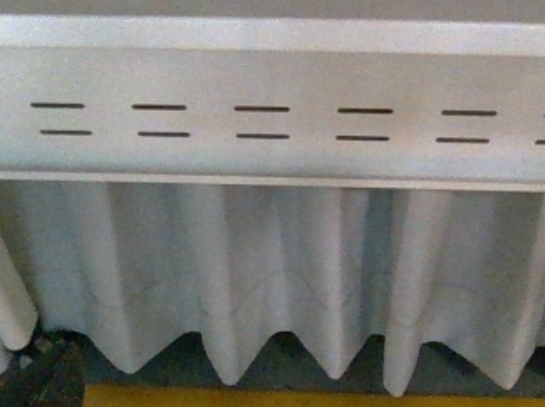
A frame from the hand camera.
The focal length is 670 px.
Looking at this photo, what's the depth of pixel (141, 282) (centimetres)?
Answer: 78.2 centimetres
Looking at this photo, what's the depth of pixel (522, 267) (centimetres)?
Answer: 71.3 centimetres
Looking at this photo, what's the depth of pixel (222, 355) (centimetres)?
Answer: 80.5 centimetres
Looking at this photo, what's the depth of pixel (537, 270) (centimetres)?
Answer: 70.2 centimetres
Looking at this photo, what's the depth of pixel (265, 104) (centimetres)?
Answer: 53.2 centimetres
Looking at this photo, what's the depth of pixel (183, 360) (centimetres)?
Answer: 86.8 centimetres
